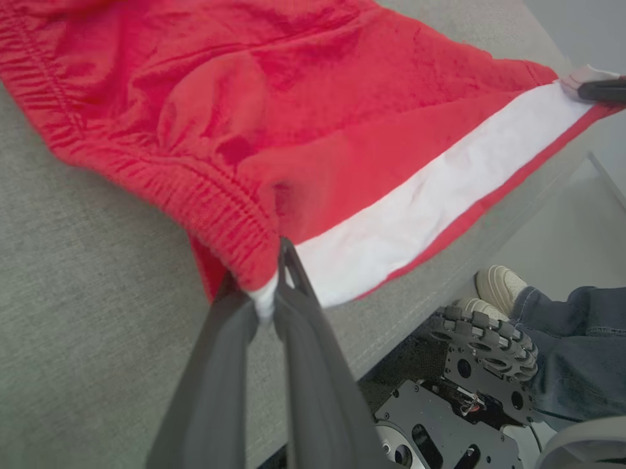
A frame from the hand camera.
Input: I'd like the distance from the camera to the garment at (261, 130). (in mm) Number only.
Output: 174
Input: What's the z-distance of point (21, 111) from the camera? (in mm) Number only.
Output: 121
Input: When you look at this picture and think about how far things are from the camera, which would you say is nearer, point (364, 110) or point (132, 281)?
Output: point (132, 281)
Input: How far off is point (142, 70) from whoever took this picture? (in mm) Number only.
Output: 148
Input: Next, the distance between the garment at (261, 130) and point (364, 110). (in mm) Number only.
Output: 81
